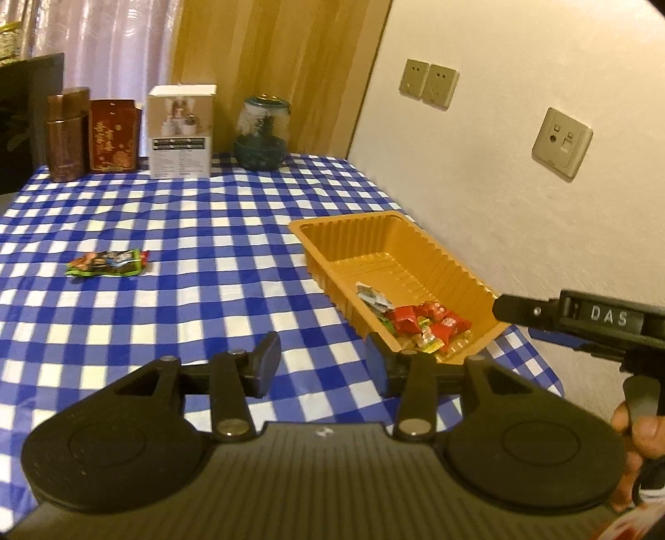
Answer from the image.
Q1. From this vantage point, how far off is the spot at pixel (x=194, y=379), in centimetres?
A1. 8.8 centimetres

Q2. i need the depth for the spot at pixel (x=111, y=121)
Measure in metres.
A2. 0.462 metres

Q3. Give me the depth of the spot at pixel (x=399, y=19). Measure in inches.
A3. 22.8 inches

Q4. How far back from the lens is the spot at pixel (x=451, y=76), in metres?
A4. 0.487 metres

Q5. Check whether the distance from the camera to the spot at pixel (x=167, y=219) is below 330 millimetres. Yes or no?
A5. No

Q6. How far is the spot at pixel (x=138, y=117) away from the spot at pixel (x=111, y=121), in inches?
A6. 2.3 inches

